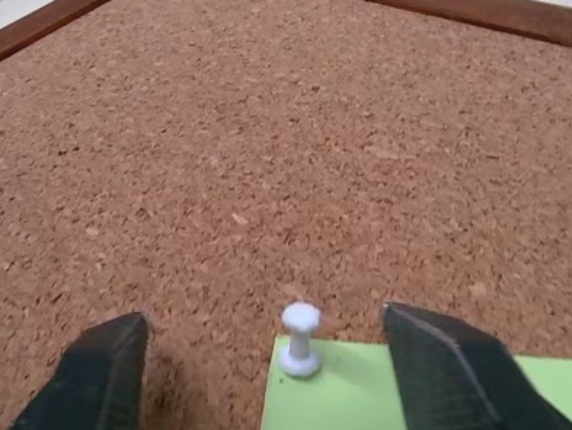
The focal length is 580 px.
pixel column 175, row 203 range from camera ... 14.0 cm
distance from camera to the white pushpin seen at column 299, row 338 ... 9.8 cm
pixel column 82, row 171 camera depth ... 15.2 cm
estimated depth of pixel column 357, row 18 ... 20.3 cm
pixel column 380, row 268 depth ... 12.2 cm
measured distance the white pushpin seen at column 299, row 338 to pixel column 175, row 203 ... 5.7 cm
depth at pixel column 323, row 279 ... 12.1 cm
